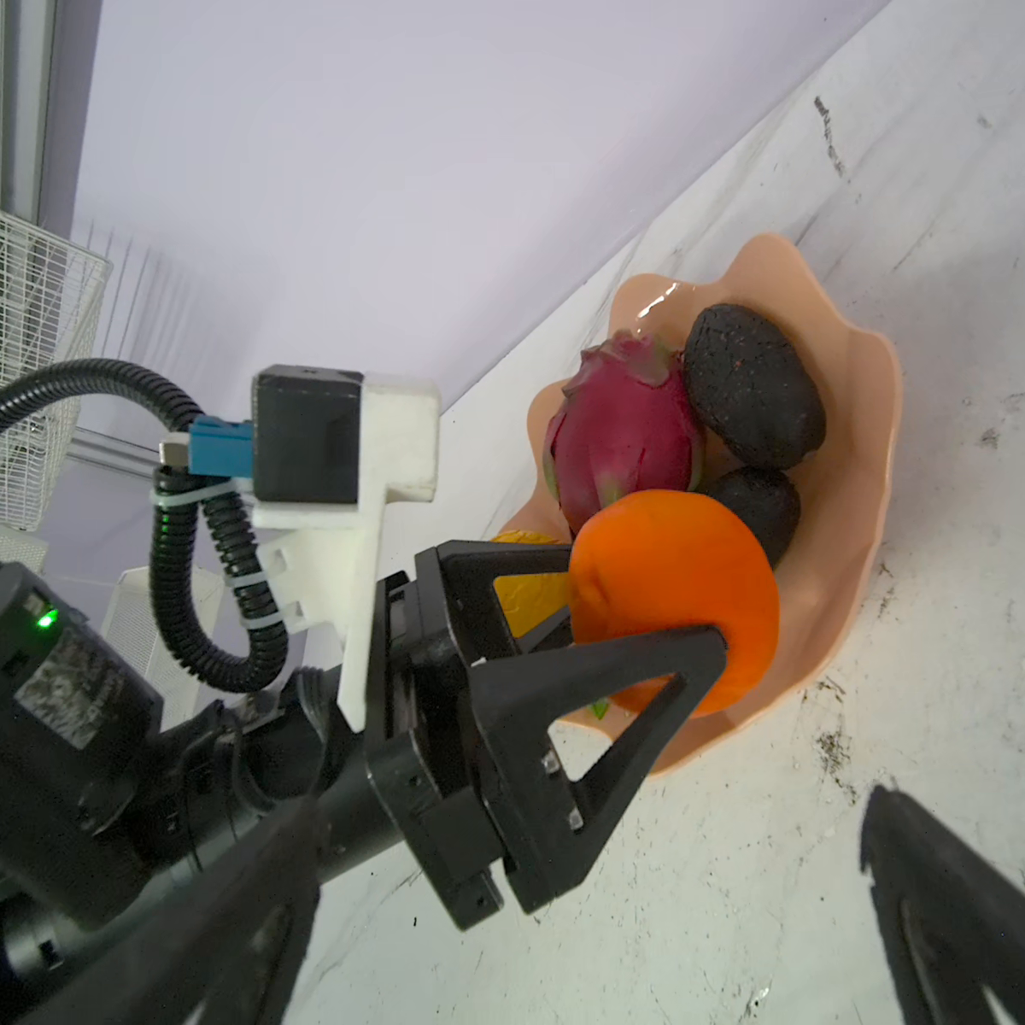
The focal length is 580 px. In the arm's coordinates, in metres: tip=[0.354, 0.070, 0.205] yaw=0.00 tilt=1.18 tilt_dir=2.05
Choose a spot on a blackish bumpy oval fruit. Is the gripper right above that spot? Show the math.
Blackish bumpy oval fruit: pixel (752, 393)
Spot straight below the gripper: (984, 840)
Gap right in the picture ≈ -0.025 m
Gap up in the picture ≈ 0.165 m
Picture right, in the arm's axes = (cos(yaw), sin(yaw)) = (cos(0.00), sin(0.00)) = (1.000, 0.000)
Picture up, in the arm's axes = (-sin(yaw), cos(yaw)) = (0.000, 1.000)
Move = gap right * picture right + gap up * picture up = -0.025 * (1.000, 0.000) + 0.165 * (0.000, 1.000) = (-0.025, 0.165) m
Goal = tip + move = (0.354, 0.070) + (-0.025, 0.165) = (0.329, 0.235) m
Distance to move = sqrt((-0.025)^2 + 0.165^2) = 0.167 m
Lined up (within 0.02 m)? 0.167 >= 0.02, so no
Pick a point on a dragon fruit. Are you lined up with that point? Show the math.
Dragon fruit: pixel (622, 436)
Spot straight below the gripper: (984, 840)
Gap right in the picture ≈ -0.088 m
Gap up in the picture ≈ 0.167 m
Picture right, in the arm's axes = (cos(yaw), sin(yaw)) = (cos(0.00), sin(0.00)) = (1.000, 0.000)
Picture up, in the arm's axes = (-sin(yaw), cos(yaw)) = (0.000, 1.000)
Move = gap right * picture right + gap up * picture up = -0.088 * (1.000, 0.000) + 0.167 * (0.000, 1.000) = (-0.088, 0.167) m
Goal = tip + move = (0.354, 0.070) + (-0.088, 0.167) = (0.266, 0.237) m
Distance to move = sqrt((-0.088)^2 + 0.167^2) = 0.189 m
Lined up (within 0.02 m)? 0.189 >= 0.02, so no
